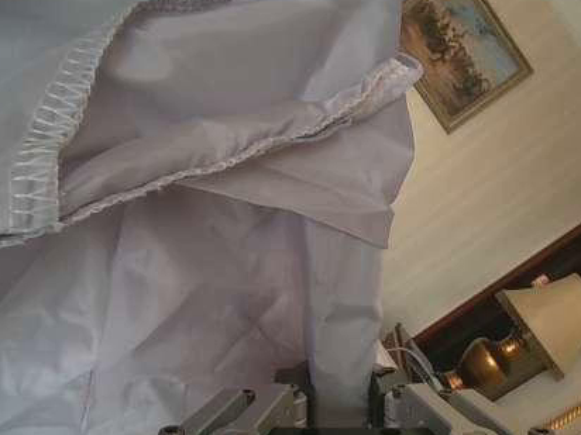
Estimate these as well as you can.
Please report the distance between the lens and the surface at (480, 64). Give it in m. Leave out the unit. 3.36
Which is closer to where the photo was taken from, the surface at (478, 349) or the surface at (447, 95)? surface at (478, 349)
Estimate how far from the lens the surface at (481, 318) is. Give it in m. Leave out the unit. 3.50
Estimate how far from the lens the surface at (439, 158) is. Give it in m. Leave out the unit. 3.49
